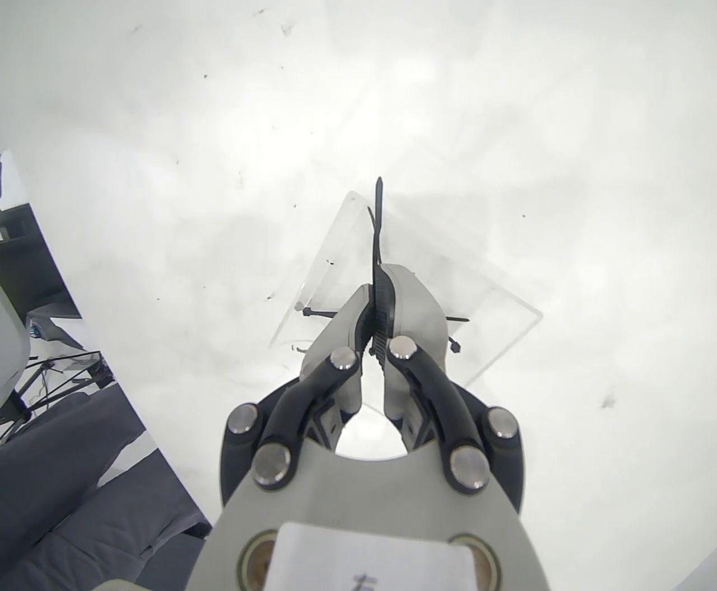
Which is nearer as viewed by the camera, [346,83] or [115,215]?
[346,83]

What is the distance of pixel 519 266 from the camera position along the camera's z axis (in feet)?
0.460

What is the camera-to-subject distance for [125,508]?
1.670ft

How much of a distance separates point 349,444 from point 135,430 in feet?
2.685

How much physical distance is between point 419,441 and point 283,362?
0.465 ft

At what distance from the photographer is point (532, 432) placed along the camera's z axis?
179 mm

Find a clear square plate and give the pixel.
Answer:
(493, 325)

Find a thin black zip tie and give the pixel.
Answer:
(377, 224)

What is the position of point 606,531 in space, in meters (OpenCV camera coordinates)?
(0.208, 0.216, 0.208)

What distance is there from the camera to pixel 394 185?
0.136 meters

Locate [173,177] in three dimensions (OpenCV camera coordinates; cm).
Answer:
(-11.6, -6.4, 15.4)

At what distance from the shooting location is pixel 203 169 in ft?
0.490

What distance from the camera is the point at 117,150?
0.154 metres

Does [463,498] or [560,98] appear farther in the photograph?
[560,98]

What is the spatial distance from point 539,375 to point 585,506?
0.482 feet

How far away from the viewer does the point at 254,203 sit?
0.152m

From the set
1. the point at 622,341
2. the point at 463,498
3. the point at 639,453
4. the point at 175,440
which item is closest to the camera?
the point at 463,498

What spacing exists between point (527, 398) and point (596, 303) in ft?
0.237

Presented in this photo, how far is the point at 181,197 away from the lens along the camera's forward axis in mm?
159
